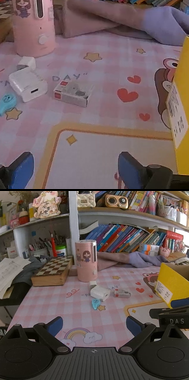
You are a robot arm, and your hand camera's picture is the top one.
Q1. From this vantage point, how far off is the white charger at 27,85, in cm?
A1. That's 31.8 centimeters.

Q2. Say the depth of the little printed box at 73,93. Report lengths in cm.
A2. It's about 32.4 centimeters away.

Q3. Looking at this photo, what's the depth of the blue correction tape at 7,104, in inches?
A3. Around 12.1 inches.

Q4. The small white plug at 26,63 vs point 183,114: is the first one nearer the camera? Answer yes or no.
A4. no

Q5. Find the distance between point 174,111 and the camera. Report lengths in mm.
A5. 291 millimeters.

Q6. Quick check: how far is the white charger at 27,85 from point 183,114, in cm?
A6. Roughly 22.2 centimeters.

